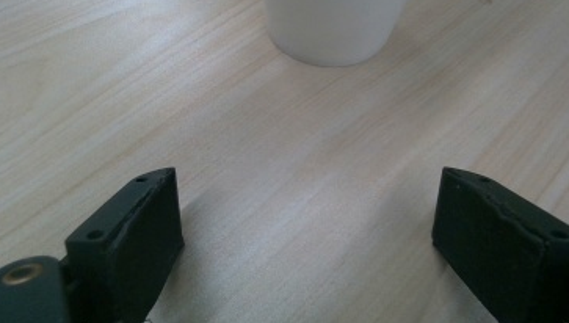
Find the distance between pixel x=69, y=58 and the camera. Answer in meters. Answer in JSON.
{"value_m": 0.14}
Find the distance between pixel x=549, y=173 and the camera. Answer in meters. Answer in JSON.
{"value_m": 0.12}
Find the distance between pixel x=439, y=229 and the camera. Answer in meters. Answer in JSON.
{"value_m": 0.10}
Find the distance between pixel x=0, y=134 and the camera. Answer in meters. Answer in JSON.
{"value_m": 0.12}
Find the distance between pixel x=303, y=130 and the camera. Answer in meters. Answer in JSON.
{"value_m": 0.12}
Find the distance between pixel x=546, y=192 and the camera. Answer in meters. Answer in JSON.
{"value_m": 0.11}
